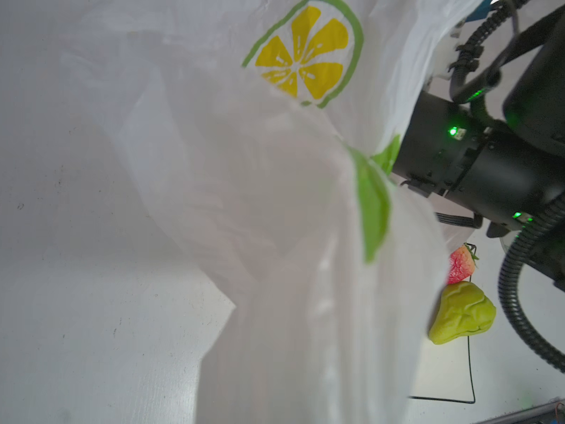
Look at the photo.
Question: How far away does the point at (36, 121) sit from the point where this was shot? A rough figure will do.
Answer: 0.24 meters

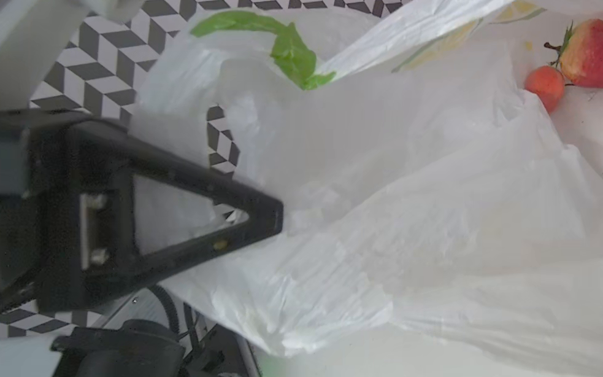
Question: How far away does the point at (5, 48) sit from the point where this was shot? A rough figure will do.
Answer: 0.17 meters

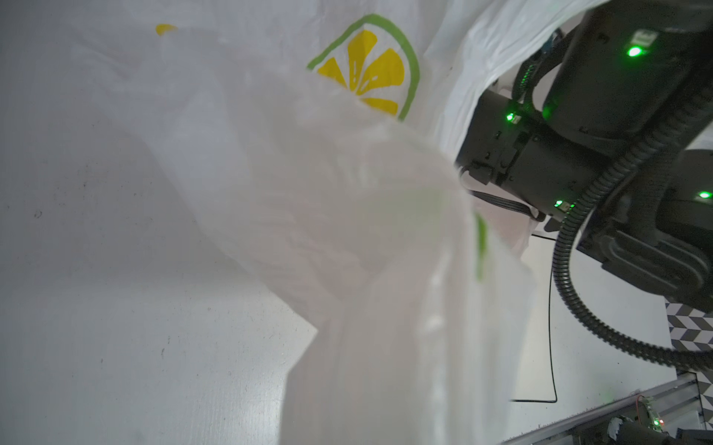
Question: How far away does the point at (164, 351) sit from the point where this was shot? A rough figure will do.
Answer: 0.21 meters

